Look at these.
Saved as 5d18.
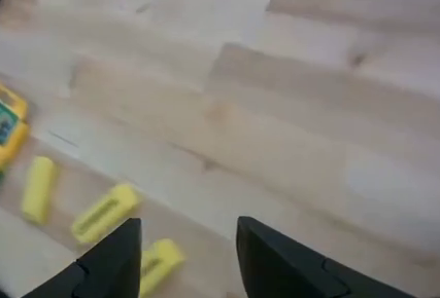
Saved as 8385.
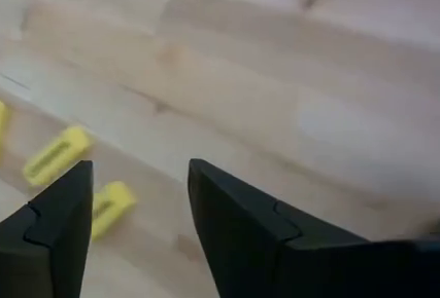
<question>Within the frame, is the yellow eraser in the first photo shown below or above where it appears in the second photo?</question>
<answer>Below</answer>
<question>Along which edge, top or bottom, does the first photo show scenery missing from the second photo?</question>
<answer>Top</answer>
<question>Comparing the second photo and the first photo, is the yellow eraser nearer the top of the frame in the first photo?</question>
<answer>No</answer>
